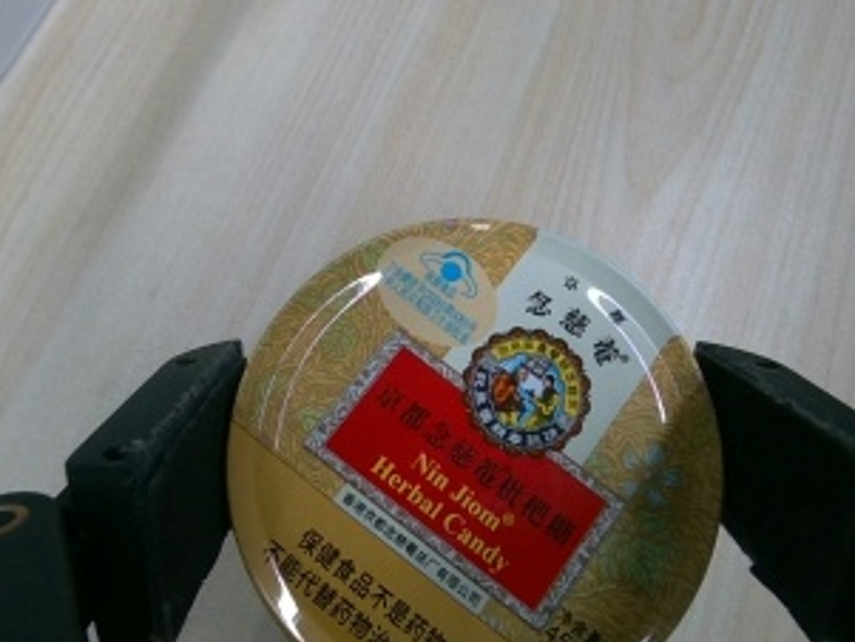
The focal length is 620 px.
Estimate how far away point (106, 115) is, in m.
0.154
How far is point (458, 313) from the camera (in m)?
0.083
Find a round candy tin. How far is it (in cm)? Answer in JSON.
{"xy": [475, 455], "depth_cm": 8.1}
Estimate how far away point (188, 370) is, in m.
0.086
